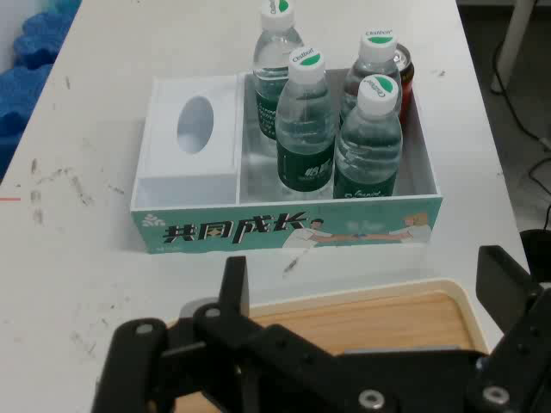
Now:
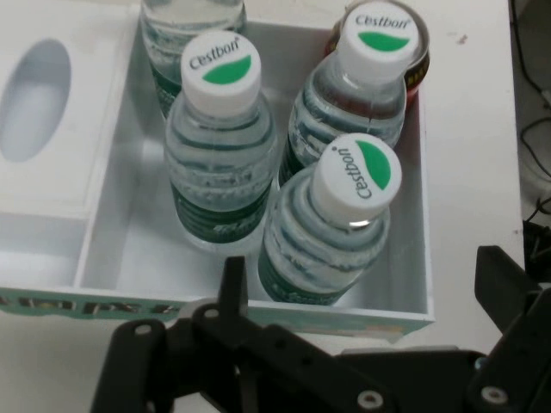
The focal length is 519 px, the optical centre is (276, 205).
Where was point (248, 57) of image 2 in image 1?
[318, 54]
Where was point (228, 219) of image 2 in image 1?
[314, 162]
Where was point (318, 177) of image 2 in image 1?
[359, 94]
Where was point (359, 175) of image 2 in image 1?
[378, 89]
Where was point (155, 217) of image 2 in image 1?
[264, 193]
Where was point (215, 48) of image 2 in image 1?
[303, 53]
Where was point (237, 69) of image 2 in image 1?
[314, 58]
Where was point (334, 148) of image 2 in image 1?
[364, 81]
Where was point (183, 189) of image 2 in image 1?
[287, 145]
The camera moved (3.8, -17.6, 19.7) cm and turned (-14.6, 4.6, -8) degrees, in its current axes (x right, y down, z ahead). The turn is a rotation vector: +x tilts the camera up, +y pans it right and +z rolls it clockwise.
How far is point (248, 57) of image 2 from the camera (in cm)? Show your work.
Same point in image 1: (318, 54)
Lens distortion: small
Corrected for the turn = (318, 54) rotated by (14.6, -4.6, 8) degrees = (311, -97)
Shift in y = -97 - 57 = -154 px
Pixels from centre = -97 - 205 = -302 px
Depth = (focal length * move down - pixels from centre * move ahead) / shift = (519 * (-17.6) - (-302) * 19.7) / (-154) = (-9134.4 - (-5949.4)) / (-154) = -3185 / (-154) = 20.7 cm
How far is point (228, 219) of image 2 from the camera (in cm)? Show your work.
Same point in image 1: (314, 162)
Lens distortion: small
Corrected for the turn = (314, 162) rotated by (14.6, -4.6, 8) degrees = (289, 27)
Shift in y = 27 - 219 = -192 px
Pixels from centre = 27 - 205 = -178 px
Depth = (focal length * move down - pixels from centre * move ahead) / shift = (519 * (-17.6) - (-178) * 19.7) / (-192) = (-9134.4 - (-3506.6)) / (-192) = -5627.8 / (-192) = 29.3 cm
